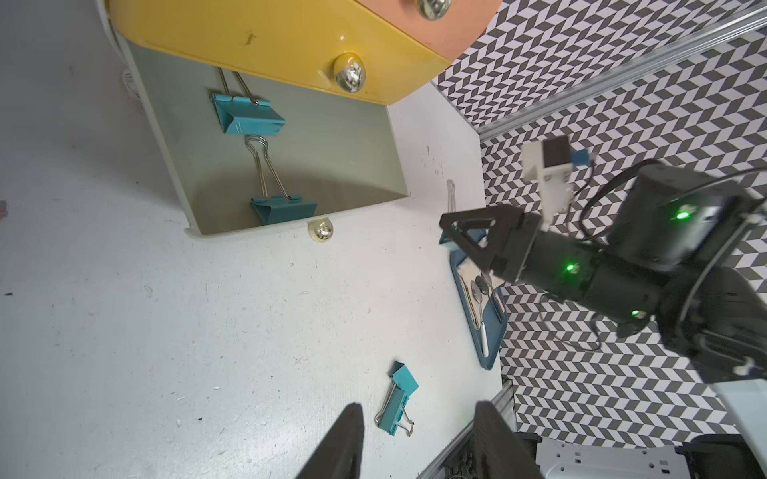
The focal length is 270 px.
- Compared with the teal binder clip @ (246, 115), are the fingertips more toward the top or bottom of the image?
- bottom
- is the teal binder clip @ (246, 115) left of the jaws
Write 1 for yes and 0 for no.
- 1
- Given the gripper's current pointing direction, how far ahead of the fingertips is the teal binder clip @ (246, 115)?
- 20.5 centimeters
